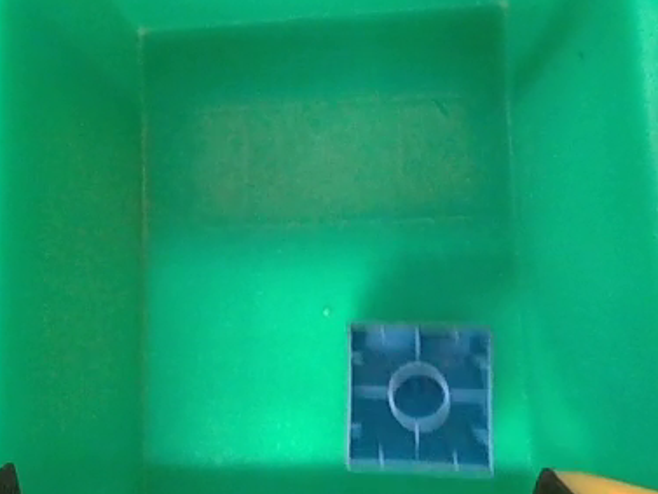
How do the surface at 587,77 and the surface at 191,390 compare, which is closer to the camera? Answer in a sentence.

The surface at 587,77 is closest.

Is the surface at 290,131 more in the foreground than the green bin seen at 42,257?

No

Tell me how far into the scene the surface at 430,63 sits, measured from the camera. (in centimeters) Answer in a sentence.

I'd say 18.2 cm.

